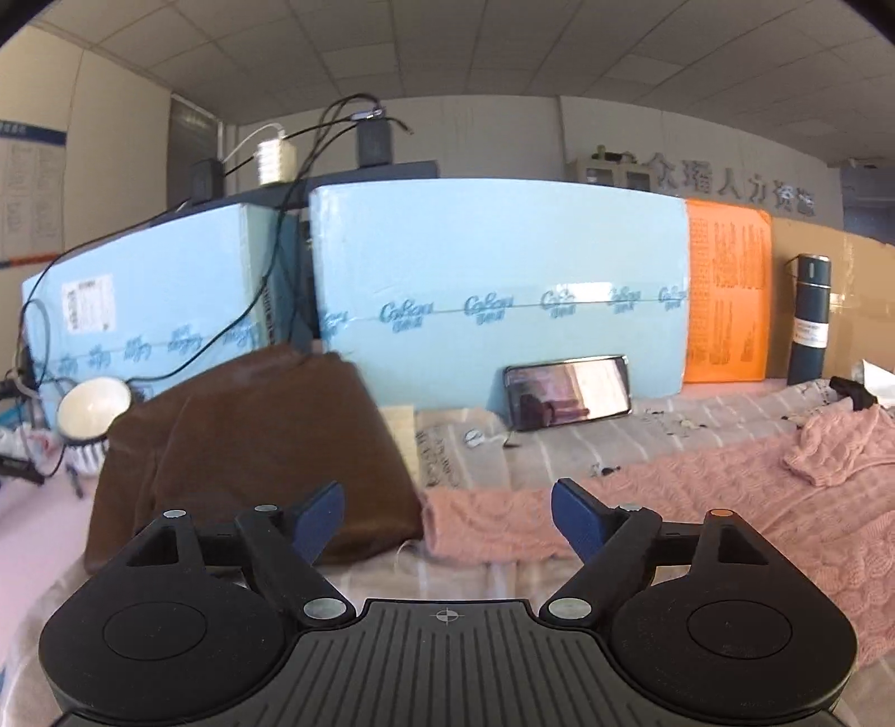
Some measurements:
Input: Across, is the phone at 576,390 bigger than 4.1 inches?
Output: No
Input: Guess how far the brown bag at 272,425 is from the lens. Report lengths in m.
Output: About 0.307 meters
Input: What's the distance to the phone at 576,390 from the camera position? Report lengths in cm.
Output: About 47.0 centimeters
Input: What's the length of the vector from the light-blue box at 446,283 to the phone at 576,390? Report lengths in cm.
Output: About 19.2 centimeters
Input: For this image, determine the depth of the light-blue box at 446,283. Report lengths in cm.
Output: About 42.2 centimeters
